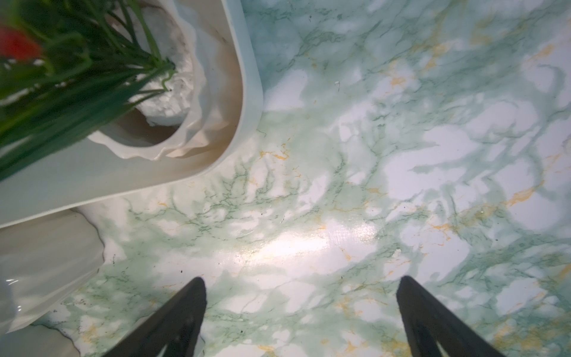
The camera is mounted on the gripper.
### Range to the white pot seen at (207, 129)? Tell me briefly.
Looks like 116 mm.

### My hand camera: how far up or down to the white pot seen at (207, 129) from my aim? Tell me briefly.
Target offset 58 mm up.

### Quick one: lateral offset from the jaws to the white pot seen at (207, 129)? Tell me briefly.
Just about 53 mm to the left.

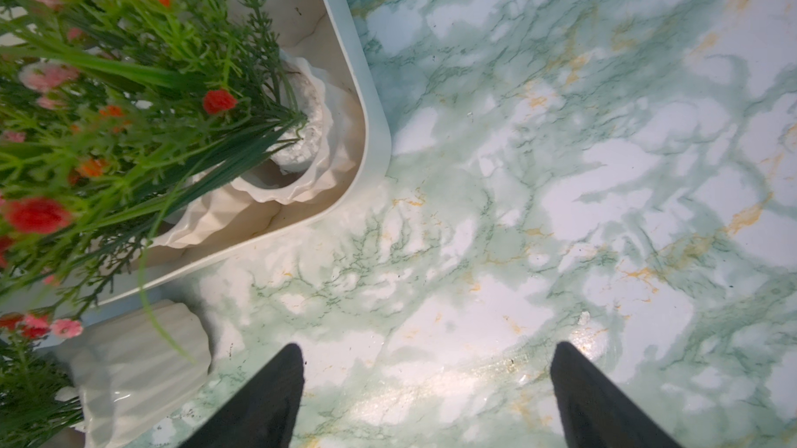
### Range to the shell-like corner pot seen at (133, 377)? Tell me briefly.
Looks like 205 mm.

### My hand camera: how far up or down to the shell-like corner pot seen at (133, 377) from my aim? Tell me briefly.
Target offset 112 mm down.

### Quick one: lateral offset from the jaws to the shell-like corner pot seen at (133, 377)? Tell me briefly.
Just about 202 mm to the left.

